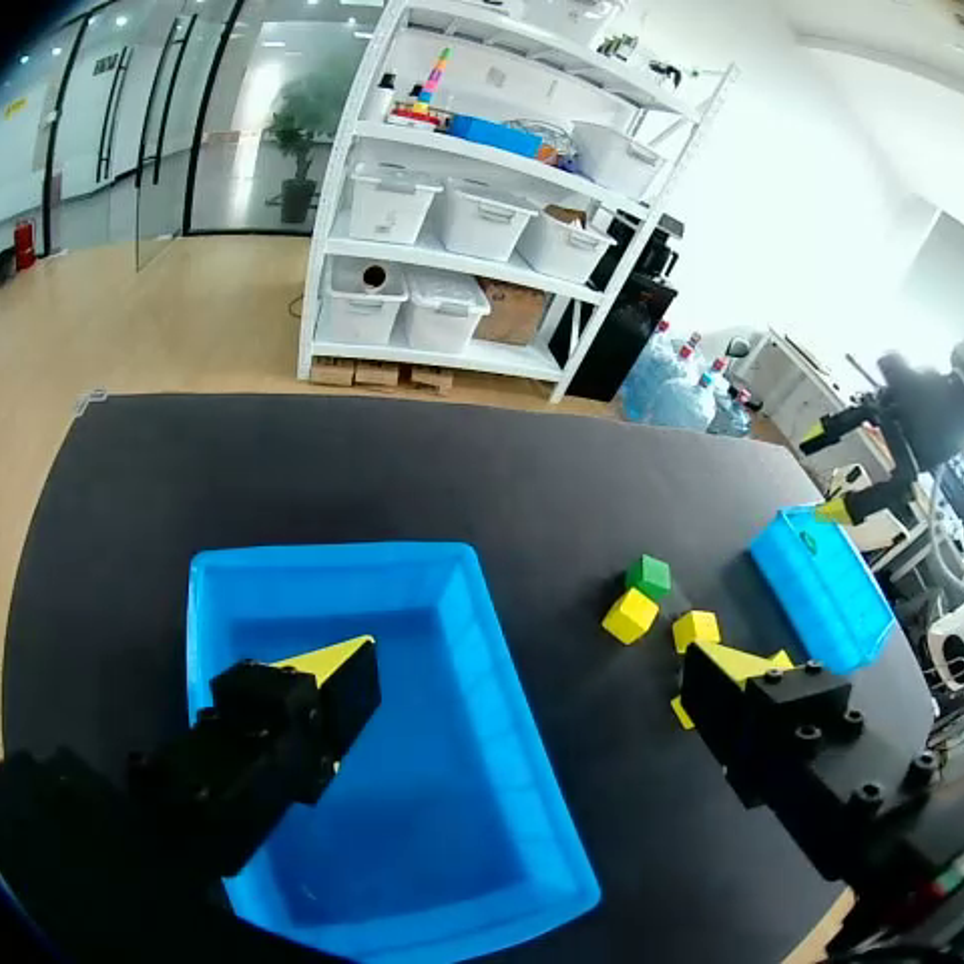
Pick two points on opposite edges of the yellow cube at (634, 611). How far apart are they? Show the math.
True span ~ 4.0 cm
Opposite edges: (616, 635), (646, 597)
Span in the image = sqrt((646 - 616)**2 + (635 - 597)**2) = 48 px
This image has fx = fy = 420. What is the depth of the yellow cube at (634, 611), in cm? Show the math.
Distance from the camera = focal length * true span / span in the image = 420 * 4.0 / 48 = 35.0 cm
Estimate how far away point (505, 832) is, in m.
0.20
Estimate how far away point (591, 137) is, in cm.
112.3
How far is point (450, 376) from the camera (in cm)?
164.4
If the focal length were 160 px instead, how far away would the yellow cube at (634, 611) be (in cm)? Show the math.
Distance from the camera = focal length * true span / span in the image = 160 * 4.0 / 48 = 13.3 cm
